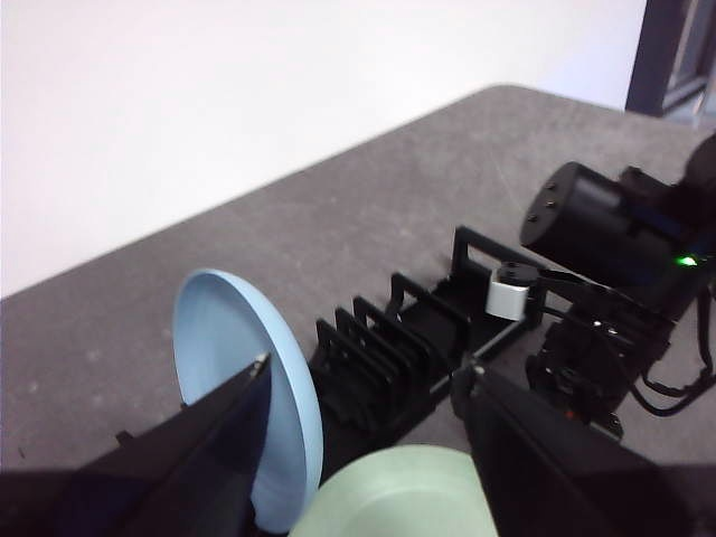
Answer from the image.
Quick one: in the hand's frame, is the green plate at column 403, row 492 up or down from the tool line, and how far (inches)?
down by 10.0
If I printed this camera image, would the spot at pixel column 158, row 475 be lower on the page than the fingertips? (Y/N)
Y
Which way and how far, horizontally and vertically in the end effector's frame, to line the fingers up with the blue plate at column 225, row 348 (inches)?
left by 4.8, down by 5.8
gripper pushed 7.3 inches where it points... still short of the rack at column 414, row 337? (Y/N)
Y
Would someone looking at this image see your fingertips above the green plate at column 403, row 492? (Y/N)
Y
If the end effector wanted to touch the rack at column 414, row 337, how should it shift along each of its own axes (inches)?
right by 1.7, down by 5.9, forward by 12.2
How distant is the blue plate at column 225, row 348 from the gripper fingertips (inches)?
13.4
